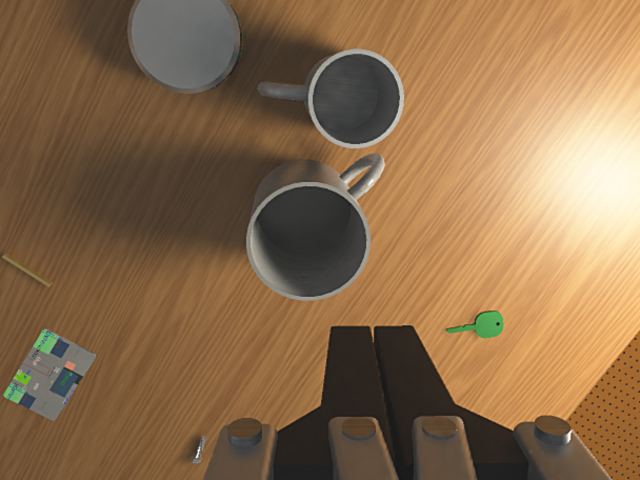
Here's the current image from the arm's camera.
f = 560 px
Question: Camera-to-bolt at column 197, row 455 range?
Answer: 56.6 cm

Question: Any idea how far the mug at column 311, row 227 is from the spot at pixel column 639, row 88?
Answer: 31.8 cm

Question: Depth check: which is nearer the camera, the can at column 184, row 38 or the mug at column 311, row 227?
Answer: the can

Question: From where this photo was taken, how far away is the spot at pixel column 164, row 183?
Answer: 49.1 cm

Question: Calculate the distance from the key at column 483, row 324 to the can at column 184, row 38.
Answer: 37.6 cm

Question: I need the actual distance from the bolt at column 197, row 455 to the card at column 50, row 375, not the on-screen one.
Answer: 16.4 cm

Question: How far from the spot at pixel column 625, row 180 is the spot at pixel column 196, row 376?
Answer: 45.0 cm

